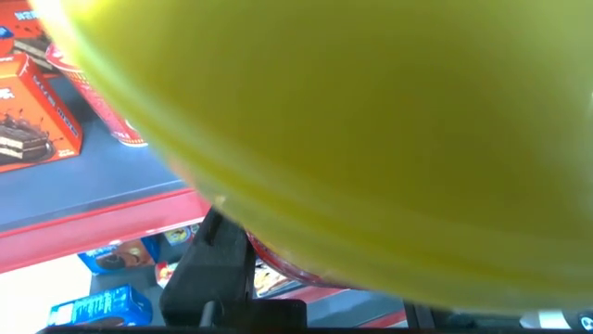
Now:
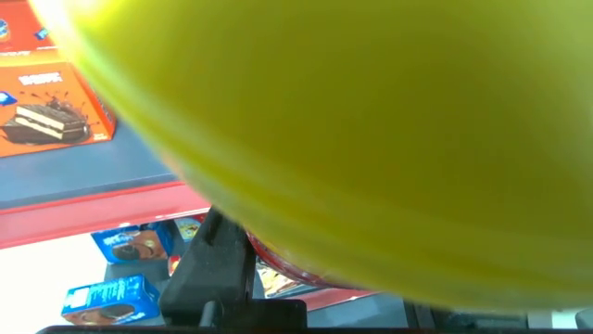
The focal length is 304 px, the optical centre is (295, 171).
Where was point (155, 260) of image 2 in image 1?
[141, 267]
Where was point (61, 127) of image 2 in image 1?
[20, 146]
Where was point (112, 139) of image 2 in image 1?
[80, 154]
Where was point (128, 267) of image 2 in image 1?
[114, 277]
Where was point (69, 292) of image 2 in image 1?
[52, 310]
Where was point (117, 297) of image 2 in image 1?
[104, 310]
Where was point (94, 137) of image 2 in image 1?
[60, 154]
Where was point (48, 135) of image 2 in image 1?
[6, 156]
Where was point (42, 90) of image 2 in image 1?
out of view
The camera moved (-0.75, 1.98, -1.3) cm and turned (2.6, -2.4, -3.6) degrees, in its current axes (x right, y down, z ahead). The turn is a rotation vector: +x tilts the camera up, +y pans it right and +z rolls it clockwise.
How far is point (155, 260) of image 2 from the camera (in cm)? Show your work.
In image 1: (141, 267)
Lens distortion: small
Corrected for the turn = (141, 267) rotated by (-2.6, 2.4, 3.6) degrees = (149, 271)
Parallax in y = 271 - 260 = 11 px
Pixels from centre = 271 - 171 = 100 px
Depth = (focal length * move down - pixels from centre * move ahead) / parallax = (304 * 1.98 - 100 * (-1.3)) / 11 = (601.92 - (-130)) / 11 = 731.92 / 11 = 66.5 cm
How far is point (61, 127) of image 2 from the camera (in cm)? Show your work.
In image 1: (20, 146)
Lens distortion: small
Corrected for the turn = (20, 146) rotated by (-2.6, 2.4, 3.6) degrees = (45, 144)
Parallax in y = 144 - 127 = 17 px
Pixels from centre = 144 - 171 = -27 px
Depth = (focal length * move down - pixels from centre * move ahead) / parallax = (304 * 1.98 - (-27) * (-1.3)) / 17 = (601.92 - 35.1) / 17 = 566.82 / 17 = 33.3 cm
